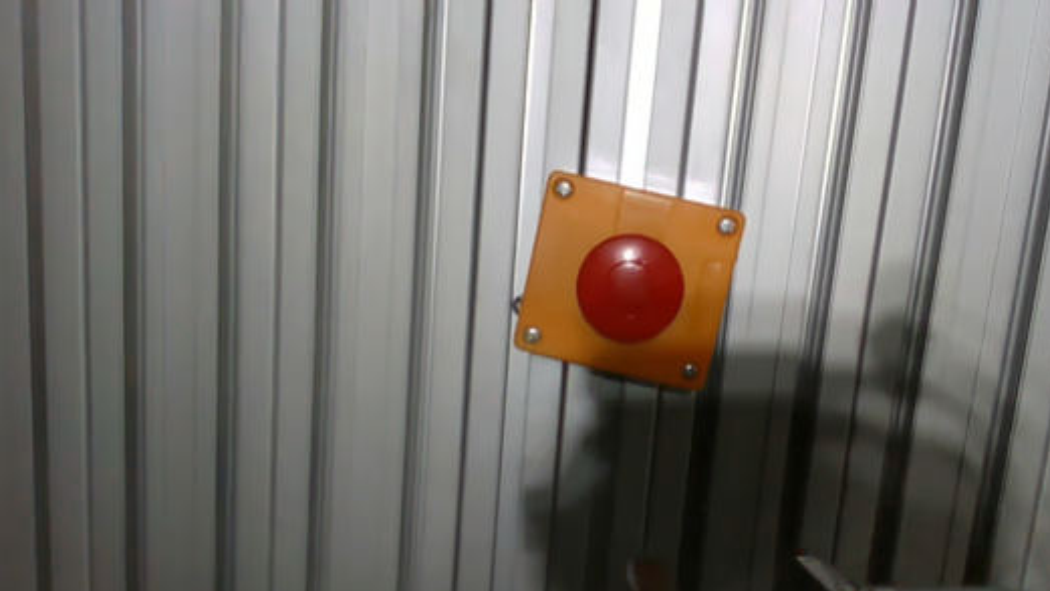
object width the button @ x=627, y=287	0.039 m
